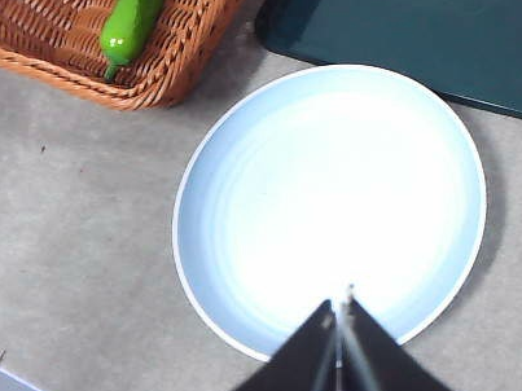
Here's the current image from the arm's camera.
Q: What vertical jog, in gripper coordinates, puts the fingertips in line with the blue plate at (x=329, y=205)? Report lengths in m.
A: 0.069 m down
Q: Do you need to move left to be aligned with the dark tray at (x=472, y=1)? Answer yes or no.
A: no
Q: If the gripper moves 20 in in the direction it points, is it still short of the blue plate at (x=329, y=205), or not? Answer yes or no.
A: no
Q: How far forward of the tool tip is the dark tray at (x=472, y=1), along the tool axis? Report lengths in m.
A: 0.330 m
